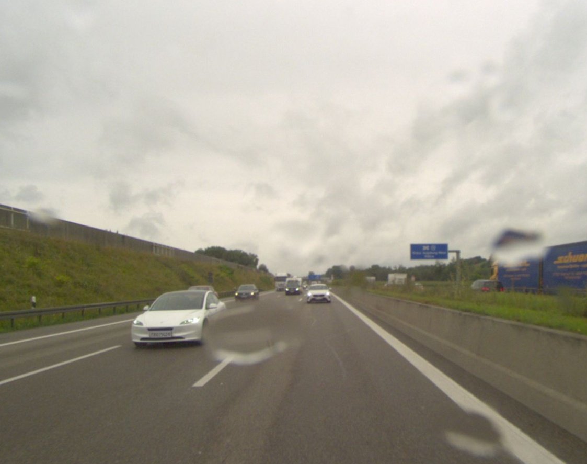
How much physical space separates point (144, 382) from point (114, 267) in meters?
41.8

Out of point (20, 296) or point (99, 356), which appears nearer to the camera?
point (99, 356)

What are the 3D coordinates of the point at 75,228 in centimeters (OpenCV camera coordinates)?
(-2221, -12, 5061)

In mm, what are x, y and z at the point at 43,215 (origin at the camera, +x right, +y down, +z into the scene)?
(-22549, -1222, 45182)

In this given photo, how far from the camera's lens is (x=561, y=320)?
7844 mm

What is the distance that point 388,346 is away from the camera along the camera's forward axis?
11366mm

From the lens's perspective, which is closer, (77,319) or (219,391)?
(219,391)

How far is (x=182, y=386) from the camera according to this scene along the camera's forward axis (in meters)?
7.82

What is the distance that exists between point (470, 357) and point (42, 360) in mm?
9876

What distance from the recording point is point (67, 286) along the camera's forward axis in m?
33.8

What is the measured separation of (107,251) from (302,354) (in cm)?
4688

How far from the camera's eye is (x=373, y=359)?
9.69 metres

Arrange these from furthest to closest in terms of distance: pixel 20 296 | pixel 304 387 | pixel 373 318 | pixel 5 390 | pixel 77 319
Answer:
1. pixel 20 296
2. pixel 77 319
3. pixel 373 318
4. pixel 5 390
5. pixel 304 387

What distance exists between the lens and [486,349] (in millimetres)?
6910

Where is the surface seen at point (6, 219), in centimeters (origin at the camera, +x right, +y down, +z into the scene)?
(-2281, -78, 3986)

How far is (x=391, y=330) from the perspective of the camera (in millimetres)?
14853

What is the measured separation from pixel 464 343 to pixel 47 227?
149 feet

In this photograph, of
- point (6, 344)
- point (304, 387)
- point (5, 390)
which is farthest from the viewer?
point (6, 344)

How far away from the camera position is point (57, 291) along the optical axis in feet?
106

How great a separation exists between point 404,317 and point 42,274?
28.2 meters

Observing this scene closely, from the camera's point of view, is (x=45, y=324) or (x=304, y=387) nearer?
(x=304, y=387)

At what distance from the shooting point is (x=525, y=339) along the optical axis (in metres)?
5.63

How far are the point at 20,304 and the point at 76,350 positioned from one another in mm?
16854
